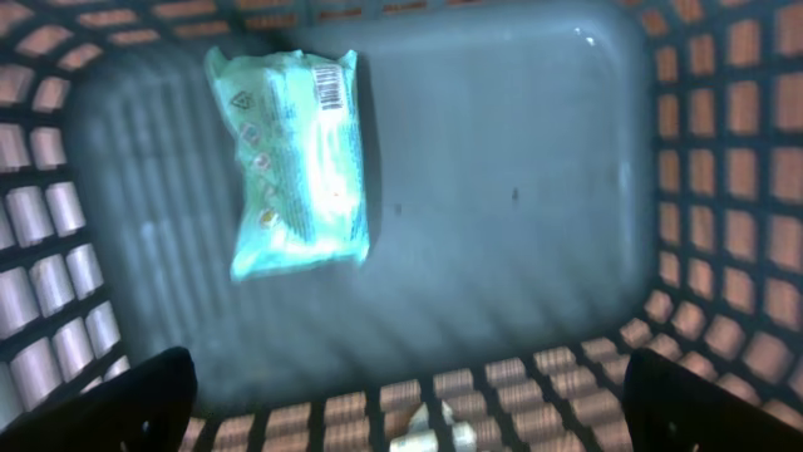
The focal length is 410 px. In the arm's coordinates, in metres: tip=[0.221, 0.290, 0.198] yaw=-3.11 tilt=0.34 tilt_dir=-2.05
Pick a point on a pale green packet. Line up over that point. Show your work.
Pale green packet: at (285, 93)
Where the gripper would land: (357, 243)
Gap right in the image ~ -0.039 m
Gap up in the image ~ 0.085 m
Image right, in the arm's axes = (cos(yaw), sin(yaw)) = (cos(-3.11), sin(-3.11)) = (-1.000, -0.032)
Image up, in the arm's axes = (-sin(yaw), cos(yaw)) = (0.032, -1.000)
Move = gap right * image right + gap up * image up = -0.039 * (-1.000, -0.032) + 0.085 * (0.032, -1.000) = (0.042, -0.084) m
Goal = tip + move = (0.221, 0.290) + (0.042, -0.084) = (0.263, 0.206) m
Distance to move = sqrt(0.042**2 + (-0.084)**2) = 0.094 m
Lined up already (within 0.02 m)? 0.094 >= 0.02, so no
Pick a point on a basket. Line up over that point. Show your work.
Basket: at (712, 312)
Where the gripper would land: (357, 243)
Gap right in the image ~ 0.214 m
Gap up in the image ~ -0.041 m
Image right, in the arm's axes = (cos(yaw), sin(yaw)) = (cos(-3.11), sin(-3.11)) = (-1.000, -0.032)
Image up, in the arm's axes = (-sin(yaw), cos(yaw)) = (0.032, -1.000)
Move = gap right * image right + gap up * image up = 0.214 * (-1.000, -0.032) + (-0.041) * (0.032, -1.000) = (-0.215, 0.034) m
Goal = tip + move = (0.221, 0.290) + (-0.215, 0.034) = (0.006, 0.324) m
Distance to move = sqrt((-0.215)**2 + 0.034**2) = 0.218 m
Lined up already (within 0.02 m)? 0.218 >= 0.02, so no
